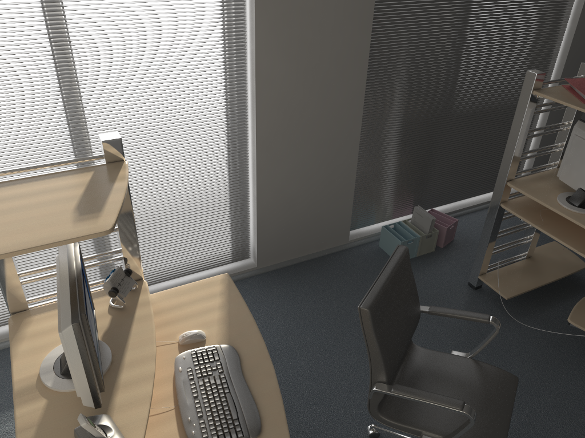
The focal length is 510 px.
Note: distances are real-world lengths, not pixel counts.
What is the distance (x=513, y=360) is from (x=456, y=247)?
1181mm

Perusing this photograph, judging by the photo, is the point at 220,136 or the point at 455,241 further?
the point at 455,241

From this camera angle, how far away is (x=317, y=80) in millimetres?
3182

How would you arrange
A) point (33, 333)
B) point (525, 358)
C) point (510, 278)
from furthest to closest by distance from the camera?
point (510, 278) → point (525, 358) → point (33, 333)

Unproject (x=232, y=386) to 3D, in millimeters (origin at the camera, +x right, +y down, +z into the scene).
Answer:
(-230, 647, 1949)

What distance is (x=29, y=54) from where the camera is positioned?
255cm

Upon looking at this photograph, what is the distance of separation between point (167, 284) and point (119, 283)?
145 centimetres

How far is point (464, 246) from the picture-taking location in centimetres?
411

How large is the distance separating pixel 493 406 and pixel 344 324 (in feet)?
4.19

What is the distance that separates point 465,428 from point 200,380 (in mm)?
1016

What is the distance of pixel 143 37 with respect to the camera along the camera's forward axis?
265 centimetres

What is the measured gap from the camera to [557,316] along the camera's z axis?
3443 mm

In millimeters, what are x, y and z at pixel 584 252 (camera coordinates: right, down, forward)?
(1625, 186, 2818)

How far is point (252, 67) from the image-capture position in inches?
117

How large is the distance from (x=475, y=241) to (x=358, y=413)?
2.04 m

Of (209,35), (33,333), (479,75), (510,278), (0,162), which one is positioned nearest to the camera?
(33,333)

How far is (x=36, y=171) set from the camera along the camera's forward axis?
272cm

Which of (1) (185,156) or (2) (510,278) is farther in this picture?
(2) (510,278)

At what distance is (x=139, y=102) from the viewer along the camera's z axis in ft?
9.20

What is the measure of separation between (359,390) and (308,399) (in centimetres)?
30

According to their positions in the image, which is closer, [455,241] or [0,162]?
[0,162]

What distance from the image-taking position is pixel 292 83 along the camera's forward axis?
3.11m

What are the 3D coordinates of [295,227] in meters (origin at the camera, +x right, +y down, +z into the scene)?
(0.02, 0.06, 3.71)
